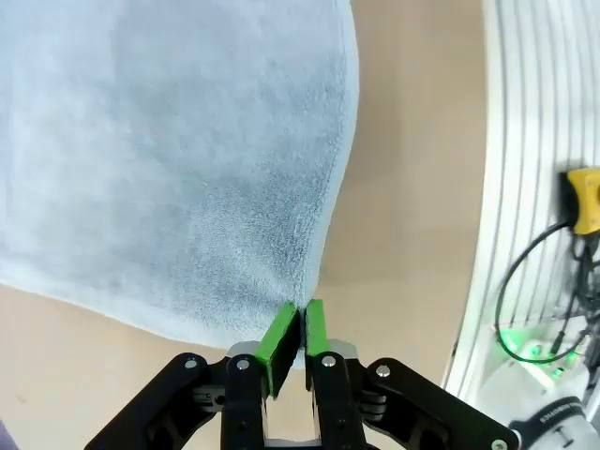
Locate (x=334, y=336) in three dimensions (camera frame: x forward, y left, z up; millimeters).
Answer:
(257, -28, -80)

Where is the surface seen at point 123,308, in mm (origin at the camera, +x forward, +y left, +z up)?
(246, 141, -61)

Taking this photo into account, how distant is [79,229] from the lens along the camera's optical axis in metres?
0.233

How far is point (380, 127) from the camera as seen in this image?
215 mm

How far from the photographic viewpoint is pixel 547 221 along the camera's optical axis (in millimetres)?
372

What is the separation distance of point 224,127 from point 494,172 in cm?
31.7

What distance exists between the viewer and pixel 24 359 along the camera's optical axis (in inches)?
11.05

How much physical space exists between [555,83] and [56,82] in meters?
0.544

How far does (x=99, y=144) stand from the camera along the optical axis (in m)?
0.215

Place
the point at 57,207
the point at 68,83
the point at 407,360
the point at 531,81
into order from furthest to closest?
the point at 531,81
the point at 407,360
the point at 57,207
the point at 68,83

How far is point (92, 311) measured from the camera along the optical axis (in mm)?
258

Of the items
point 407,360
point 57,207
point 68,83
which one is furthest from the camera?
point 407,360

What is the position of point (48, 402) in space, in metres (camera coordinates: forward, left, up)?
(0.298, 0.305, -0.208)

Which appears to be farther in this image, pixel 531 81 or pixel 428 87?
pixel 531 81

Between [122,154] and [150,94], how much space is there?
0.047 m

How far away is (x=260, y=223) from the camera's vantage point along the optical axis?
8.46 inches

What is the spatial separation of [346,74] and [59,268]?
268mm

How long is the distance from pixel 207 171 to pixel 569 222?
1.457ft

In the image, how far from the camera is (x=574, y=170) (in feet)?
1.156

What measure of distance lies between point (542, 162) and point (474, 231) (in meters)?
0.233

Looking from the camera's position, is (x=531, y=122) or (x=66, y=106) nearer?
(x=66, y=106)

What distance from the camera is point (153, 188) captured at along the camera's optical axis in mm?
224

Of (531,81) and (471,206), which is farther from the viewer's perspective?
(531,81)
